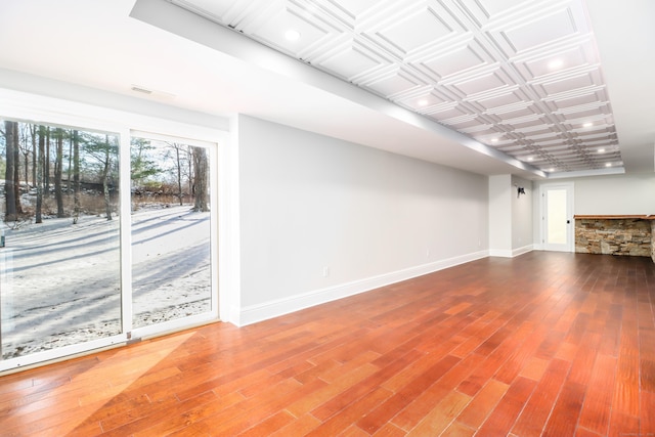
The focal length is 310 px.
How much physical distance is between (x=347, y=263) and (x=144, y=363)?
2749 millimetres

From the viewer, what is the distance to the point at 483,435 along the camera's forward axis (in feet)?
5.49

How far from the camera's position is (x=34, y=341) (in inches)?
101

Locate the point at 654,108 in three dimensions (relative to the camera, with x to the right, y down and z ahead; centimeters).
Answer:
(351, -118, 337)

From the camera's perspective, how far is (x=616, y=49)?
87.7 inches

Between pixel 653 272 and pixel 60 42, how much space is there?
30.9 feet

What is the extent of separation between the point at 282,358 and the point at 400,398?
40.3 inches

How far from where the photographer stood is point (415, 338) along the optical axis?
299 centimetres

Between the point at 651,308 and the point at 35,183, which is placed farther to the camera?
the point at 651,308

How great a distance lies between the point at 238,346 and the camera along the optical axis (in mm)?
2865

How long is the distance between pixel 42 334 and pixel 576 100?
5760 millimetres

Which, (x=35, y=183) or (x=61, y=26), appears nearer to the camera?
(x=61, y=26)

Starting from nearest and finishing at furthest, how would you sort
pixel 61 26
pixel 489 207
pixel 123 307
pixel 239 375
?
pixel 61 26, pixel 239 375, pixel 123 307, pixel 489 207

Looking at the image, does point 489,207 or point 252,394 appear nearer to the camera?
point 252,394

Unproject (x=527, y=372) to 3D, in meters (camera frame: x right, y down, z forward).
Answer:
(1.49, 1.14, 2.33)

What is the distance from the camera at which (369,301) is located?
4258mm

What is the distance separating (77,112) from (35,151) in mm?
460

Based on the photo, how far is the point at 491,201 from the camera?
343 inches

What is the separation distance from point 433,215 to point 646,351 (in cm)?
406

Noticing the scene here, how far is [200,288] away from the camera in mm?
3510

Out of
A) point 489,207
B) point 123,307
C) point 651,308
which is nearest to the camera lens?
point 123,307

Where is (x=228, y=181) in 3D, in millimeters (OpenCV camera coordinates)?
(-1111, -415, 3537)

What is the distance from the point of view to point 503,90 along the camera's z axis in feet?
10.8
